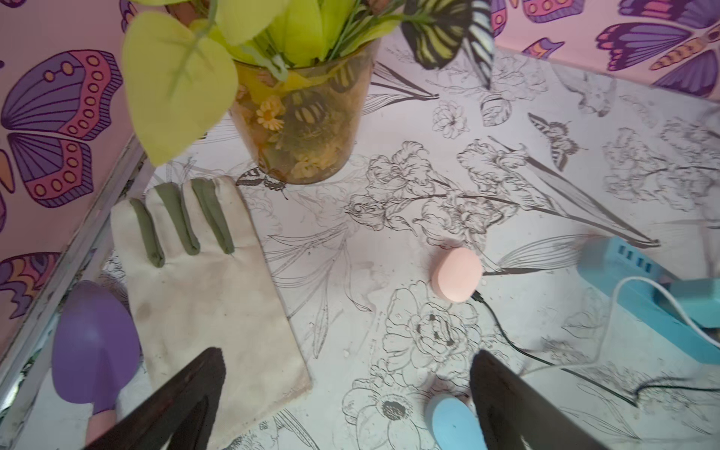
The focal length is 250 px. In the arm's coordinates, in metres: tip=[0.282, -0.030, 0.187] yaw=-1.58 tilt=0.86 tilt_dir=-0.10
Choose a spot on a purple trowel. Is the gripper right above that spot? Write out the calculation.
Purple trowel: at (93, 346)
Spot straight below the gripper: (331, 343)
Gap right in the image ≈ -0.219 m
Gap up in the image ≈ -0.001 m
Image right, in the arm's axes = (cos(yaw), sin(yaw)) = (cos(-1.58), sin(-1.58)) = (-0.009, -1.000)
Image up, in the arm's axes = (-sin(yaw), cos(yaw)) = (1.000, -0.009)
Move = gap right × image right + gap up × image up = -0.219 × (-0.009, -1.000) + (-0.001) × (1.000, -0.009) = (0.001, 0.219) m
Target = tip + move = (0.282, -0.030) + (0.001, 0.219) = (0.283, 0.189) m
Length of the move = √(0.001² + 0.219²) = 0.219 m
Lined up (within 0.02 m)? 0.219 ≥ 0.02, so no
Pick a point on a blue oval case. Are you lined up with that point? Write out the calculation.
Blue oval case: at (453, 423)
Spot straight below the gripper: (331, 343)
Gap right in the image ≈ 0.110 m
Gap up in the image ≈ -0.061 m
Image right, in the arm's axes = (cos(yaw), sin(yaw)) = (cos(-1.58), sin(-1.58)) = (-0.009, -1.000)
Image up, in the arm's axes = (-sin(yaw), cos(yaw)) = (1.000, -0.009)
Move = gap right × image right + gap up × image up = 0.110 × (-0.009, -1.000) + (-0.061) × (1.000, -0.009) = (-0.062, -0.109) m
Target = tip + move = (0.282, -0.030) + (-0.062, -0.109) = (0.220, -0.139) m
Length of the move = √((-0.062)² + (-0.109)²) = 0.125 m
Lined up (within 0.02 m)? 0.125 ≥ 0.02, so no
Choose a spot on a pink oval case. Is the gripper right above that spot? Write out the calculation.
Pink oval case: at (456, 275)
Spot straight below the gripper: (331, 343)
Gap right in the image ≈ 0.131 m
Gap up in the image ≈ 0.061 m
Image right, in the arm's axes = (cos(yaw), sin(yaw)) = (cos(-1.58), sin(-1.58)) = (-0.009, -1.000)
Image up, in the arm's axes = (-sin(yaw), cos(yaw)) = (1.000, -0.009)
Move = gap right × image right + gap up × image up = 0.131 × (-0.009, -1.000) + 0.061 × (1.000, -0.009) = (0.060, -0.132) m
Target = tip + move = (0.282, -0.030) + (0.060, -0.132) = (0.342, -0.162) m
Length of the move = √(0.060² + (-0.132)²) = 0.145 m
Lined up (within 0.02 m)? 0.145 ≥ 0.02, so no
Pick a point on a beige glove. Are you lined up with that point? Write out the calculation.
Beige glove: at (202, 281)
Spot straight below the gripper: (331, 343)
Gap right in the image ≈ -0.134 m
Gap up in the image ≈ 0.056 m
Image right, in the arm's axes = (cos(yaw), sin(yaw)) = (cos(-1.58), sin(-1.58)) = (-0.009, -1.000)
Image up, in the arm's axes = (-sin(yaw), cos(yaw)) = (1.000, -0.009)
Move = gap right × image right + gap up × image up = -0.134 × (-0.009, -1.000) + 0.056 × (1.000, -0.009) = (0.057, 0.133) m
Target = tip + move = (0.282, -0.030) + (0.057, 0.133) = (0.339, 0.103) m
Length of the move = √(0.057² + 0.133²) = 0.145 m
Lined up (within 0.02 m)? 0.145 ≥ 0.02, so no
